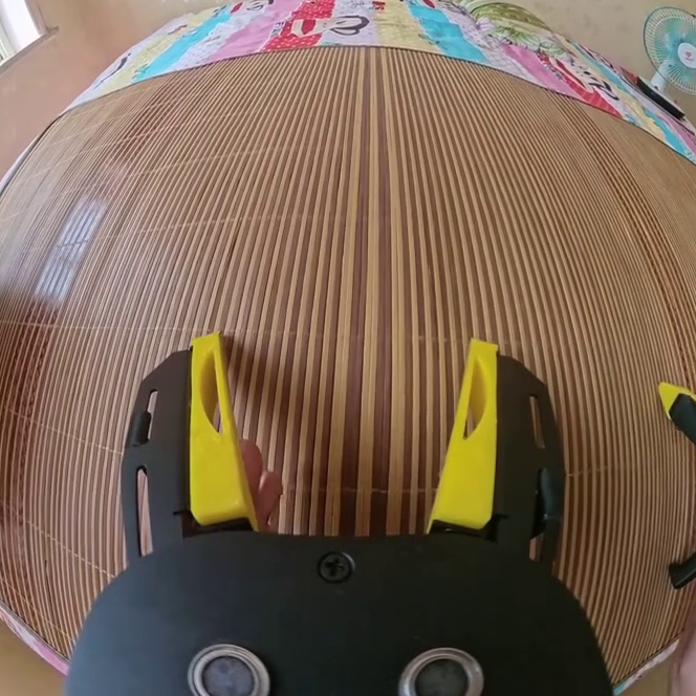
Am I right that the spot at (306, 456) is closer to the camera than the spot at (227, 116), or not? yes
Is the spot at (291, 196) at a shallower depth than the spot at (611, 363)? no
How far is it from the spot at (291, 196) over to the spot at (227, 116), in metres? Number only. 0.225
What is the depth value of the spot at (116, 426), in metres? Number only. 0.185
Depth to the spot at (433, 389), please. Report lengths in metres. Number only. 0.184
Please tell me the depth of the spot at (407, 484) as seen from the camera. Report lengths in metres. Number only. 0.165
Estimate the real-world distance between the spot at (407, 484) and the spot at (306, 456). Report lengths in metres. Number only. 0.063
